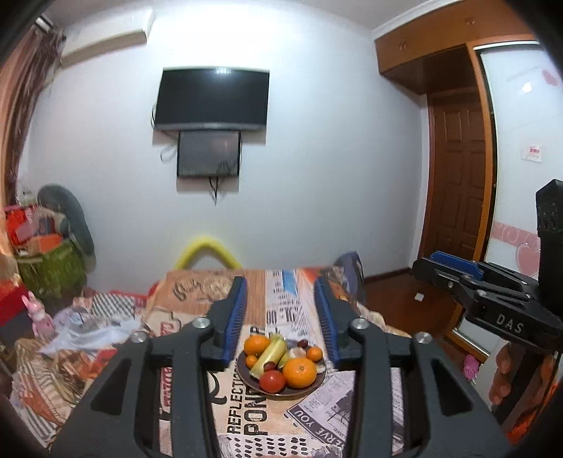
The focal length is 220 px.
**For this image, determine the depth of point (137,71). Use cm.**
approx. 94.9 centimetres

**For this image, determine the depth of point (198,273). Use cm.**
approx. 72.0 centimetres

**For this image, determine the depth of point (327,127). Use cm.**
approx. 148.3 centimetres

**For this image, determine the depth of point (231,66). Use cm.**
approx. 116.5 centimetres

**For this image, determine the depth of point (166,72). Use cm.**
approx. 97.7 centimetres

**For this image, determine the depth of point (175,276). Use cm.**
approx. 70.1 centimetres

